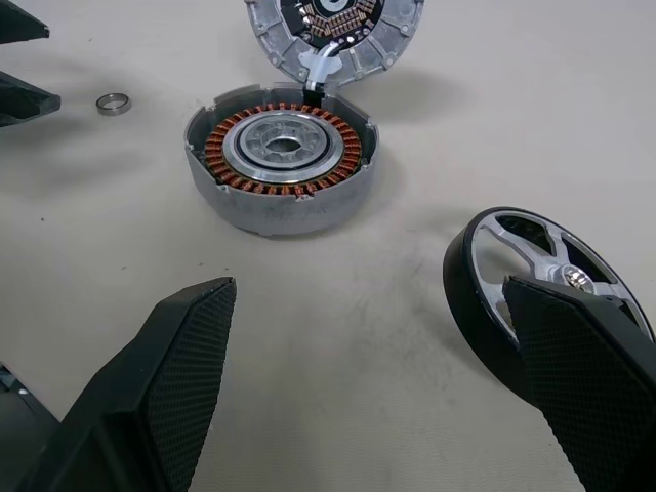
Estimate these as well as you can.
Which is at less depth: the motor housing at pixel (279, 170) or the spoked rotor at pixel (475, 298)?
the spoked rotor
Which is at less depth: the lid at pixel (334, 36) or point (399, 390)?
point (399, 390)
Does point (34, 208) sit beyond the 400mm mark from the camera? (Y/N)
N
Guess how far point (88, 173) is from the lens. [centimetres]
21.1cm
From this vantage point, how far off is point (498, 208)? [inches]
6.5in
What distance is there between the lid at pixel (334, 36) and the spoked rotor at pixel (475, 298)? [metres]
0.160m
